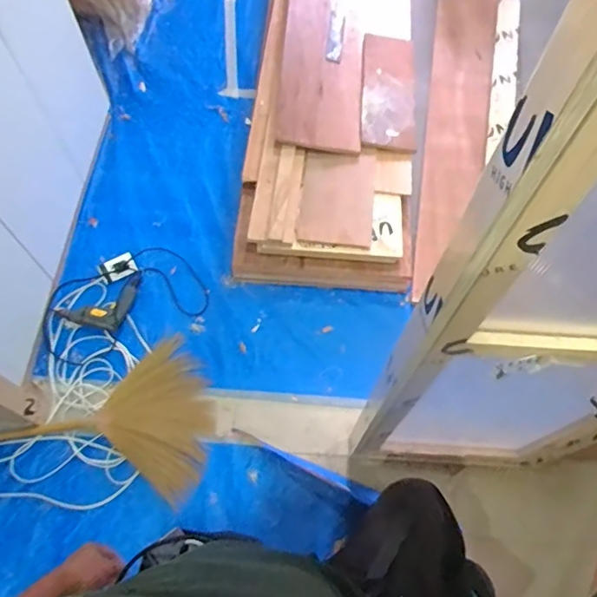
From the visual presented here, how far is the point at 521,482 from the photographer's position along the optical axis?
147.0cm

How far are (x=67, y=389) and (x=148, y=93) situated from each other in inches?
54.68

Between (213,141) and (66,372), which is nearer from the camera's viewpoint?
(66,372)

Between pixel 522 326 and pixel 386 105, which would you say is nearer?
pixel 522 326

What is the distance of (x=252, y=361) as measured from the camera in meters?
1.696

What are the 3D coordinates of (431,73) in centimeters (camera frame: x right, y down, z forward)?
(58.0, -98.1, 223.5)

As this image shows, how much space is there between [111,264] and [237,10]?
1560 millimetres

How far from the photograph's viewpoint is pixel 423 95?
212.3cm

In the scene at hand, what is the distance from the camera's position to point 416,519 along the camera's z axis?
2.393 feet

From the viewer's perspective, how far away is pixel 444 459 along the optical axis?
5.140ft

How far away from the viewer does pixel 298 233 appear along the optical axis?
1712mm

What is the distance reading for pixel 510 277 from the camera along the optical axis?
0.595 metres

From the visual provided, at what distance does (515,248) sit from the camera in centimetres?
54.5

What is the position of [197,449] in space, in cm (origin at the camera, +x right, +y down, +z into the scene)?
(-30.5, 45.4, 154.9)

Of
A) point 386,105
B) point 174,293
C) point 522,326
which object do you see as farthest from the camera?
point 386,105

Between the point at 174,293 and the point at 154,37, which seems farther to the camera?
the point at 154,37

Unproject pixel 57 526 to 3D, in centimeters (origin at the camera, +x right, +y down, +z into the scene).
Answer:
(-68.0, 64.3, 145.0)

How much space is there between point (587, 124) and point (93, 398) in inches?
61.14

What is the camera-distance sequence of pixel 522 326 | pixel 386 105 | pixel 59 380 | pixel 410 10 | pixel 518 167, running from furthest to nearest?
pixel 410 10 → pixel 386 105 → pixel 59 380 → pixel 522 326 → pixel 518 167

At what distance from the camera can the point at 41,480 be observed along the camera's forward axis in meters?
1.497

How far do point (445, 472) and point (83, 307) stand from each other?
1284 millimetres

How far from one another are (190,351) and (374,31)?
1539mm

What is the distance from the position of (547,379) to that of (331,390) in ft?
2.073
